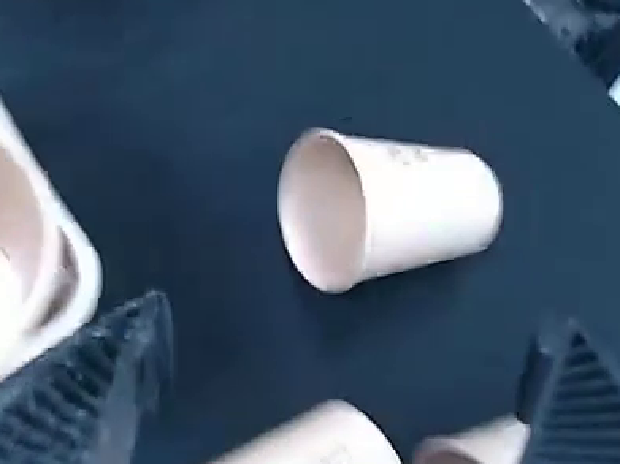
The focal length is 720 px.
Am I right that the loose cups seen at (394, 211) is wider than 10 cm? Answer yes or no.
No.
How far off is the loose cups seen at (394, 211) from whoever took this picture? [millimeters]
It's about 322 mm away.
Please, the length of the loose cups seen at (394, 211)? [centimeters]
It comes to about 11.1 cm.
